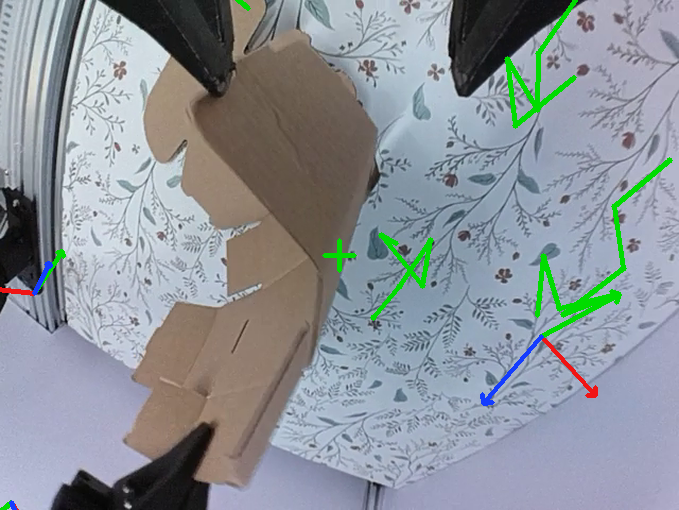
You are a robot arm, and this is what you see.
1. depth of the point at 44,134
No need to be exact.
It's 31 cm away.
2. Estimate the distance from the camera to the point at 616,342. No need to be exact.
About 34 cm from the camera.
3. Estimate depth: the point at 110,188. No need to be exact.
That's 34 cm.
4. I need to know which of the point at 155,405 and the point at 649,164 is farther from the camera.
Probably the point at 649,164.
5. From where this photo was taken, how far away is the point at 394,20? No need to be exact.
It's about 22 cm away.
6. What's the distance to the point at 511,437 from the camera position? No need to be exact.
Close to 46 cm.
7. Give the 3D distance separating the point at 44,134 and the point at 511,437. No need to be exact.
Looks like 75 cm.
